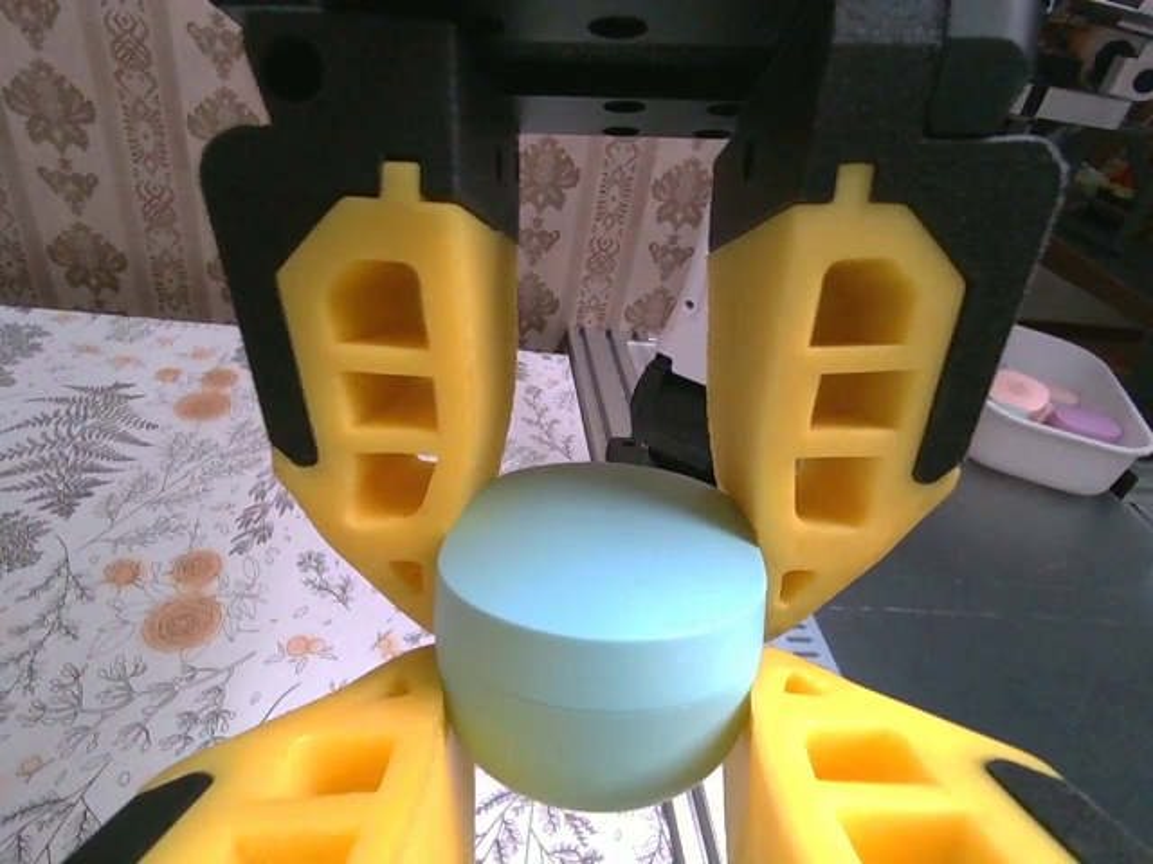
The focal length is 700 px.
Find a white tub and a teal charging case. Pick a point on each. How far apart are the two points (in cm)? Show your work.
White tub: at (1063, 440), depth ≈ 63.3 cm
Teal charging case: at (597, 648), depth ≈ 6.6 cm
Gap in the image plane ≈ 43.7 cm
Depth gap = 63.3 − 6.6 = 56.7 cm
Distance = √(gap in the image plane² + depth gap²) = √(43.7² + 56.7²) = 71.6 cm
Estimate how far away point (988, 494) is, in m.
0.639
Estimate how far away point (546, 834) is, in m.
0.328
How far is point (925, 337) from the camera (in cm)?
7.4
